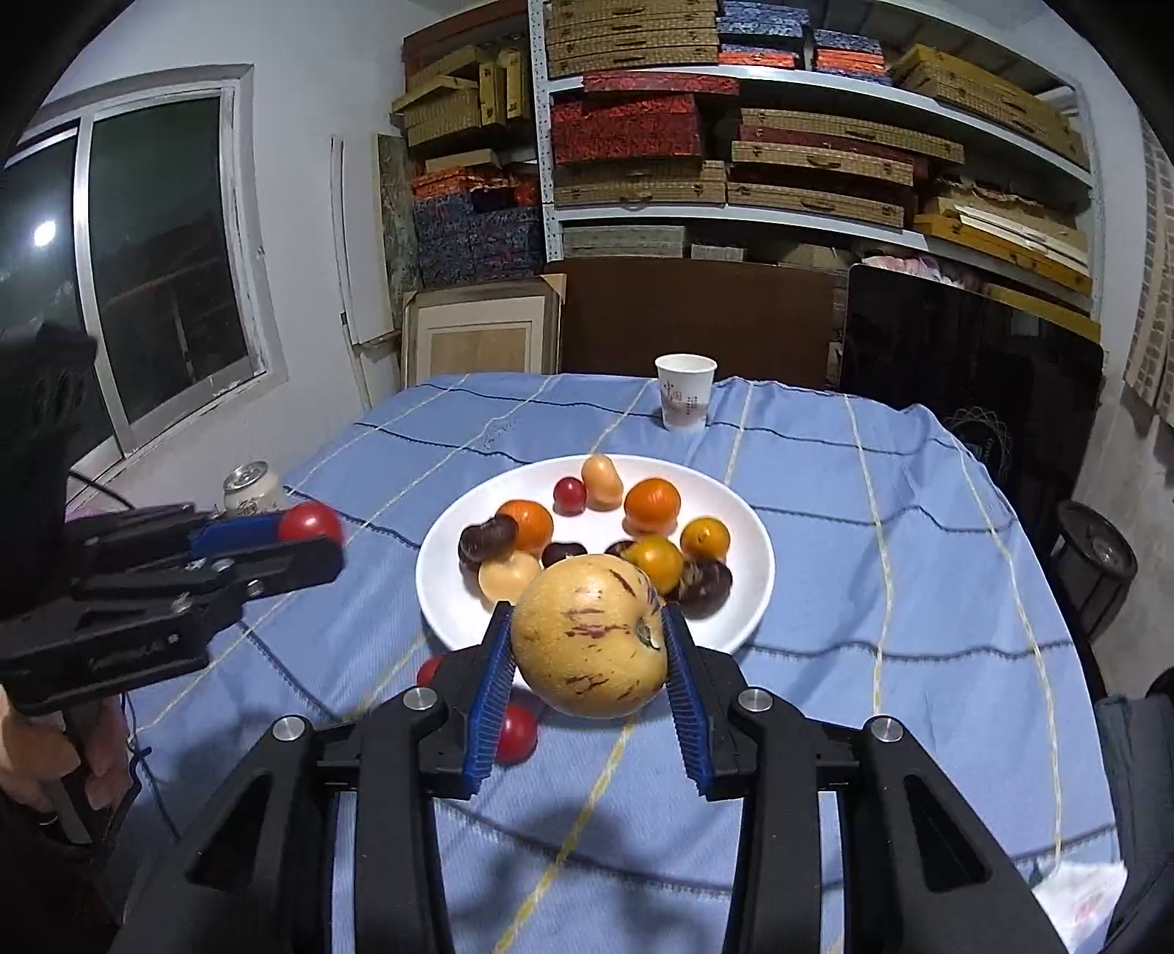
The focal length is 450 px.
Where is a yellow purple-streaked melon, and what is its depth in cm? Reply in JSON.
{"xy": [591, 635], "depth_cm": 9.7}
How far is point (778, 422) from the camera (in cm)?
54.8
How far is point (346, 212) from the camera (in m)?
1.170
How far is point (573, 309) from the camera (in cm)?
135.6
